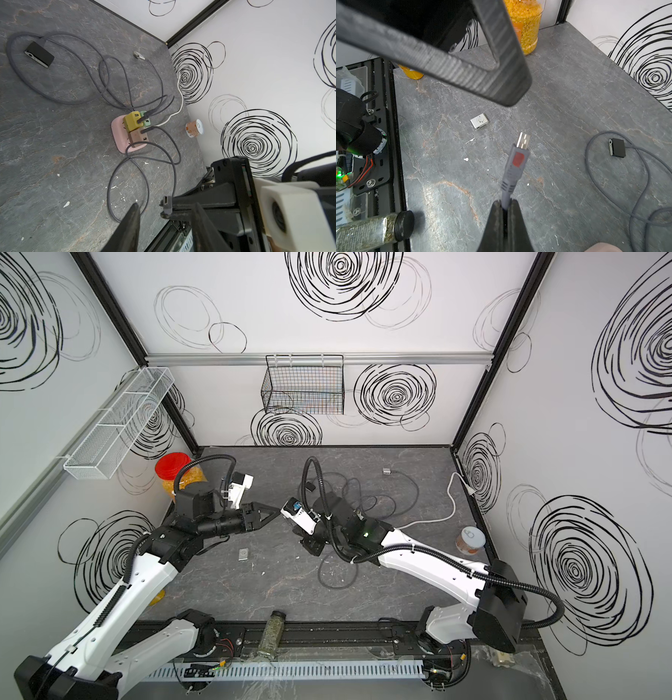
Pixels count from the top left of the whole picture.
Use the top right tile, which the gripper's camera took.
Query: What's the camera depth reading for the round dial at column 480, row 119? In inches, please. A rough figure will do. Don't use digits.
Result: Fifteen inches.
Query: depth from camera for pixel column 348, row 158
In inches, please. A rough figure will do. Don't use digits.
Result: Twelve inches.
Query: Find which of pixel column 485, row 20 and pixel column 354, row 228 lies farther from the camera.
Result: Pixel column 354, row 228.
Query: how far is pixel column 348, row 158 from the round dial at column 480, row 119 in real life
In inches, please. A rough figure will do. Don't use digits.
Result: Twelve inches.
